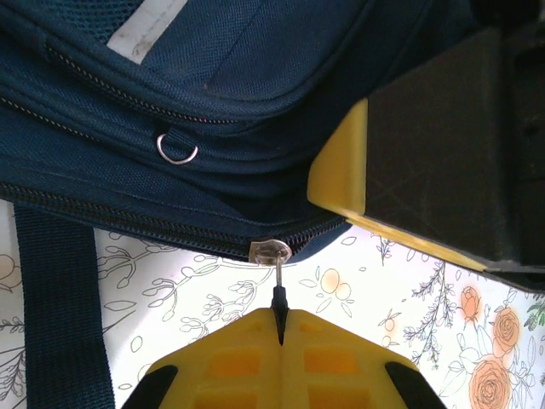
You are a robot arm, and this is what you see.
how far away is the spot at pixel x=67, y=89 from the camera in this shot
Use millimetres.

Roughly 97 mm from the viewpoint.

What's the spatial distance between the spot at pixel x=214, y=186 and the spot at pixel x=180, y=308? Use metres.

Estimated: 0.061 m.

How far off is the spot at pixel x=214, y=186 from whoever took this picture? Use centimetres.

11.7 cm or so.

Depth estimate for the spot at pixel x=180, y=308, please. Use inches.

Approximately 5.6 in.

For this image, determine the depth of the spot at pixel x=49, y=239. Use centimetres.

It's 12.3 cm away.

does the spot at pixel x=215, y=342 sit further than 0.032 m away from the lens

yes

